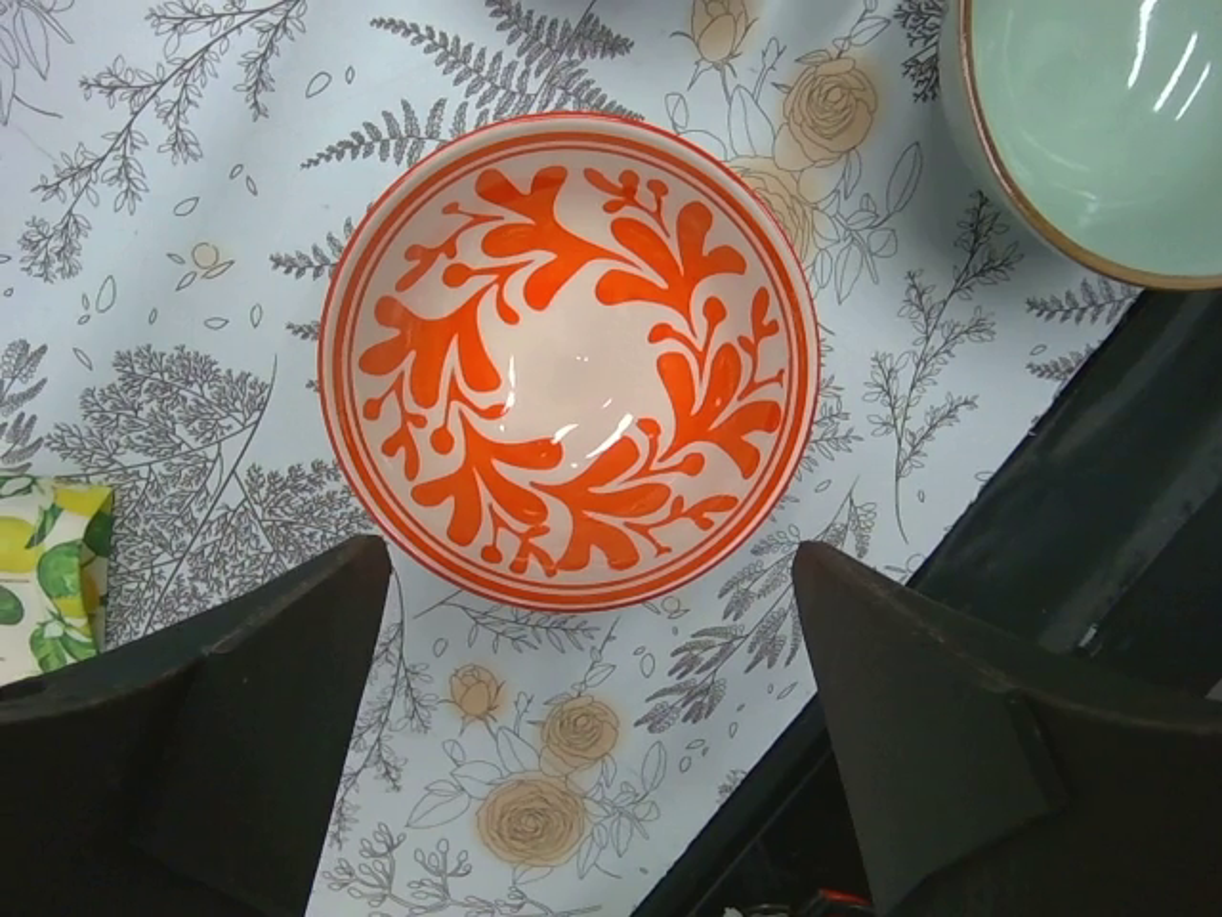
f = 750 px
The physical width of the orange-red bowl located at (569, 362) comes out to 11 centimeters.
